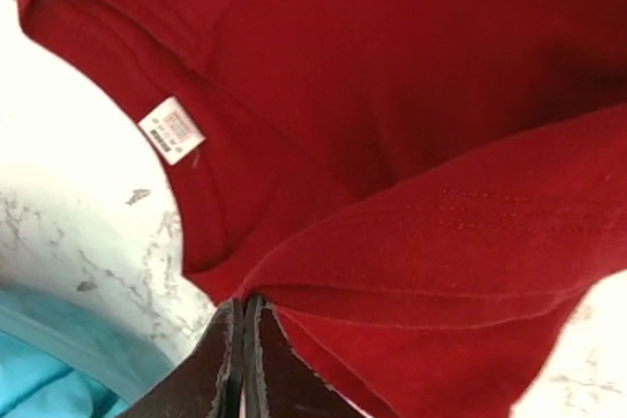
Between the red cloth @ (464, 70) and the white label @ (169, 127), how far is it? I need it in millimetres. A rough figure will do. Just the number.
134
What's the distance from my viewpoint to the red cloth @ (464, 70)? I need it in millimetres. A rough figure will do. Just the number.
261
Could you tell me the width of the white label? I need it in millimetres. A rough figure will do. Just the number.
21
